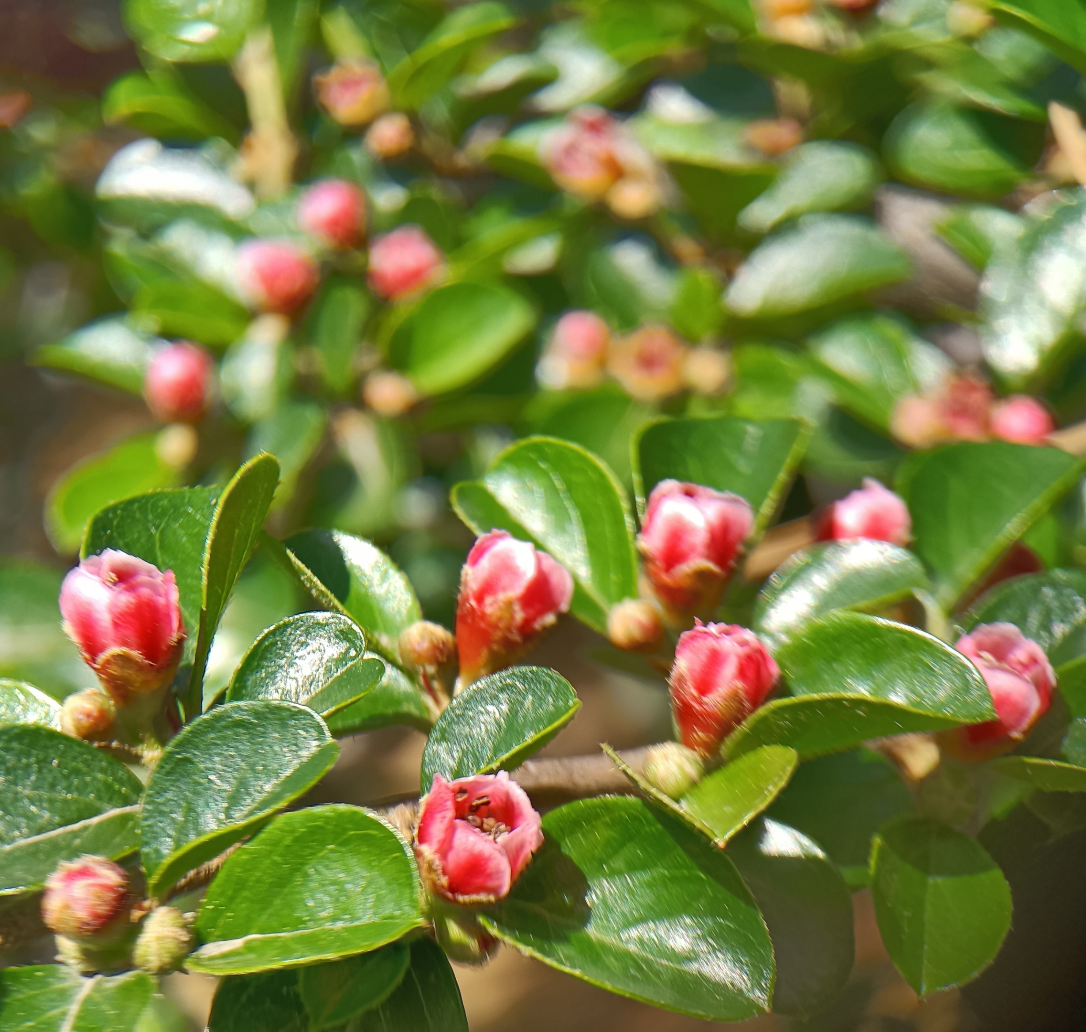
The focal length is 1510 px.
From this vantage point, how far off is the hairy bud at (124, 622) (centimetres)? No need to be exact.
7 cm

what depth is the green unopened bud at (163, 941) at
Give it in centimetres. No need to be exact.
7 cm

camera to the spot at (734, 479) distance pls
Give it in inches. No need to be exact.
3 in

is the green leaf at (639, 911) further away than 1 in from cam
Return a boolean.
True

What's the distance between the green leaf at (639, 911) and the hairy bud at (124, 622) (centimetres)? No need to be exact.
3 cm

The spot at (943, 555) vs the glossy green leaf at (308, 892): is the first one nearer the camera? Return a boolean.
False

